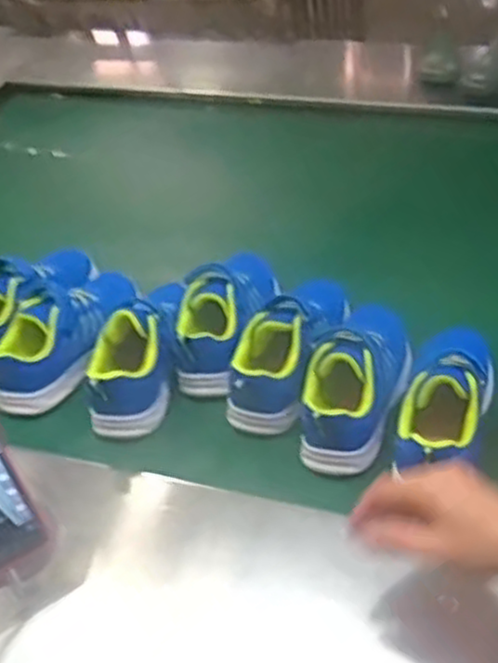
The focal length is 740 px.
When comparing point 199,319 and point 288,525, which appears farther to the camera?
point 199,319

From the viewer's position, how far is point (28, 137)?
1294mm

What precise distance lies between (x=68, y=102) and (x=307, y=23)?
2.131 feet

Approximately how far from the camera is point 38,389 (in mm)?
816

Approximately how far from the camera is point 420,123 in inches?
47.39

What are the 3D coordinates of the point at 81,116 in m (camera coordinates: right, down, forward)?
(-0.273, -0.356, 1.336)

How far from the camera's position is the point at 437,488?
458mm

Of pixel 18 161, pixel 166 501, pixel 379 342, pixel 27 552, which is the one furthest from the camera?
pixel 18 161

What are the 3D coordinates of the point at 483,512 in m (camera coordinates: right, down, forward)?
(0.148, 0.114, 0.447)

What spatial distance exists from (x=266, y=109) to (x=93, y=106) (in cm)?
30.4

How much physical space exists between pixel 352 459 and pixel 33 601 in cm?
29.3

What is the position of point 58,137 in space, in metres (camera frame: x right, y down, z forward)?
(-0.304, -0.312, 1.305)

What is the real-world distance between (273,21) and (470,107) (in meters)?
0.523

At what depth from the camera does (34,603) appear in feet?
2.021

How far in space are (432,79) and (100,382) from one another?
2.626 ft

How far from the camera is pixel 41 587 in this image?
2.027 ft

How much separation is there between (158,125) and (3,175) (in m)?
0.266

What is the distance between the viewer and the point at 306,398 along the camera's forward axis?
2.216 feet

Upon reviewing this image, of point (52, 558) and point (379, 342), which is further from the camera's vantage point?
point (379, 342)

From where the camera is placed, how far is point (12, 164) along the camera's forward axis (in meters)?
1.270

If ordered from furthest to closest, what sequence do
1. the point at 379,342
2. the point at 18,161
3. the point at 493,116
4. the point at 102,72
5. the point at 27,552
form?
the point at 102,72
the point at 18,161
the point at 493,116
the point at 379,342
the point at 27,552

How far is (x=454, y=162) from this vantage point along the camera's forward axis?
123.0cm
